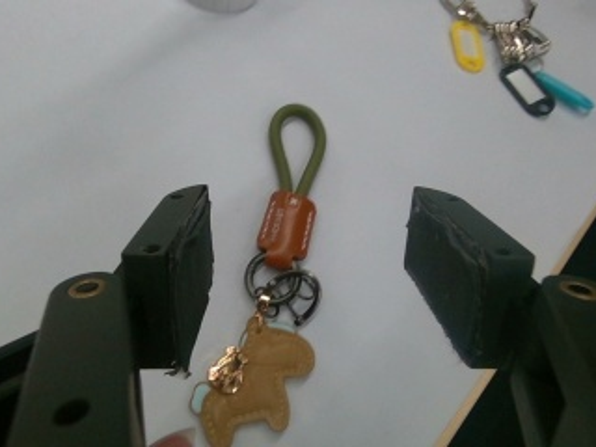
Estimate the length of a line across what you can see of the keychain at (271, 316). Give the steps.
Real size ≈ 15.9 cm
Endpoints: (241, 423), (324, 133)
Apparent size = √((324 − 241)² + (423 − 133)²) = 302 px
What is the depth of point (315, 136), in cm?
24.0
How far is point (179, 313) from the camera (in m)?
0.081
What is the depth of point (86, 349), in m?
0.060
